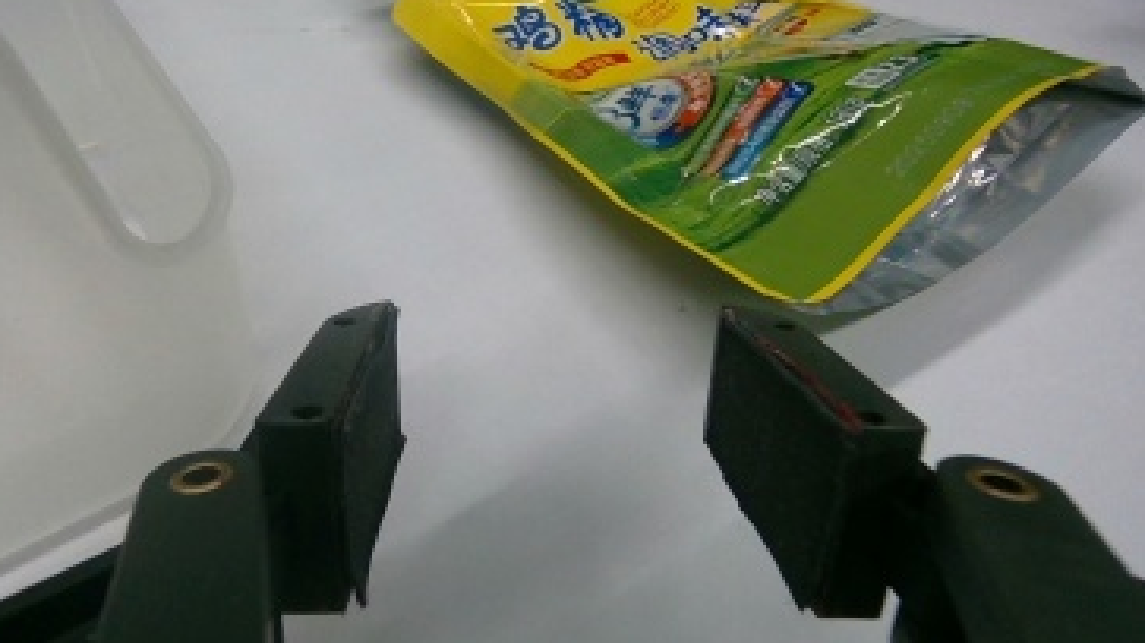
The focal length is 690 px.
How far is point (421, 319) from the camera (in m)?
0.149
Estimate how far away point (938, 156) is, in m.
0.128
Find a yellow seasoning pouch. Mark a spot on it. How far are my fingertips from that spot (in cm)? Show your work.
Where the fingertips would meet: pixel (547, 364), depth: about 11.4 cm
Yellow seasoning pouch: pixel (834, 137), depth: about 14.0 cm
Ahead = object depth - fingertip depth = 14.0 - 11.4 = 2.6 cm
Right of the fingertips: about 6.1 cm
Down from the fingertips: about -4.5 cm
Total distance = sqrt(ahead^2 + right^2 + down^2) = sqrt(2.6^2 + 6.1^2 + (-4.5)^2) = 8.0 cm
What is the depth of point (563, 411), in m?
0.135
